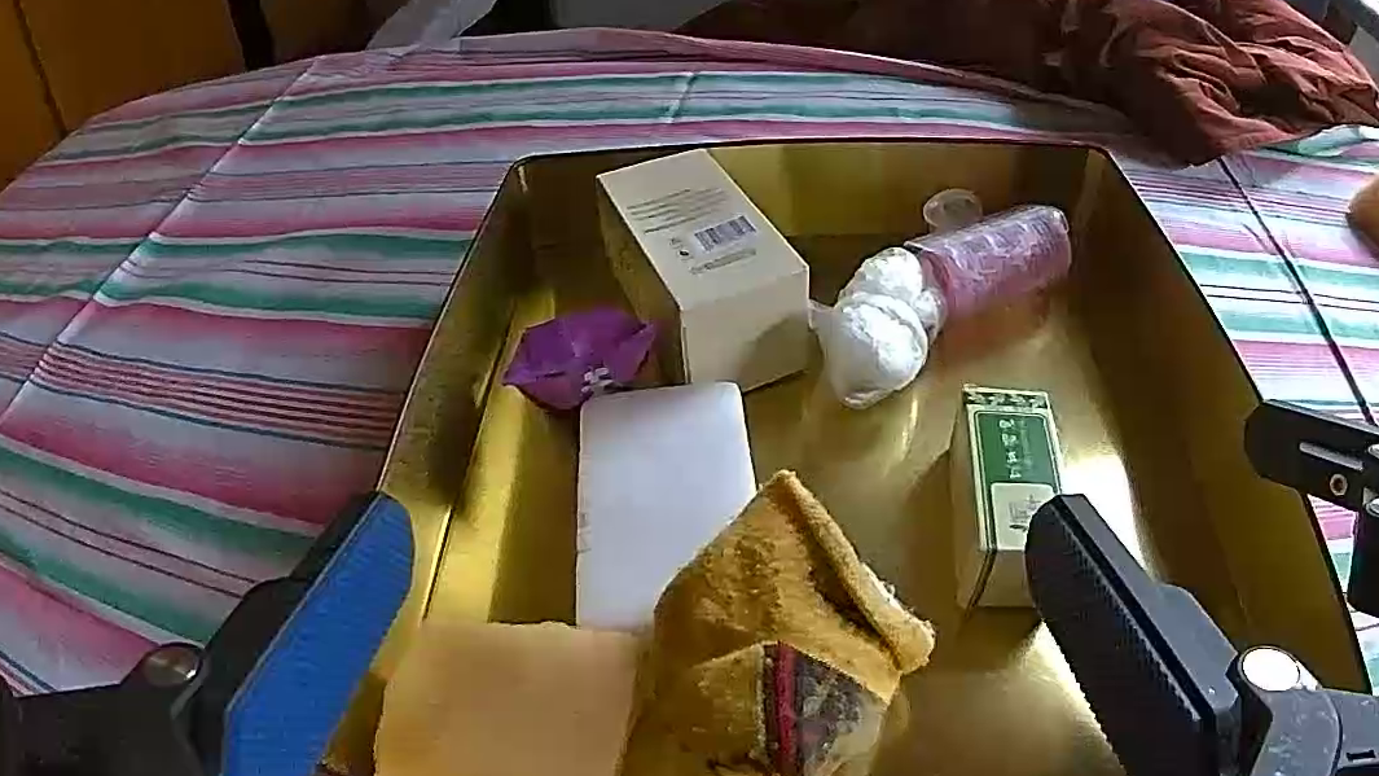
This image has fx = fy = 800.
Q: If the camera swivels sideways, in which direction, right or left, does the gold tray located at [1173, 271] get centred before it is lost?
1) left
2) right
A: 2
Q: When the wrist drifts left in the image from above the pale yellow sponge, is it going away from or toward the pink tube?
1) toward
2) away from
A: 2
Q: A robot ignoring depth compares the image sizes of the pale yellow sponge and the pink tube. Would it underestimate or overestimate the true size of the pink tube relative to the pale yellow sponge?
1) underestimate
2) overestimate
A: 1
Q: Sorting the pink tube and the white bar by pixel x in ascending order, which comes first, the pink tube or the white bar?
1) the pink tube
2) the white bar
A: 2
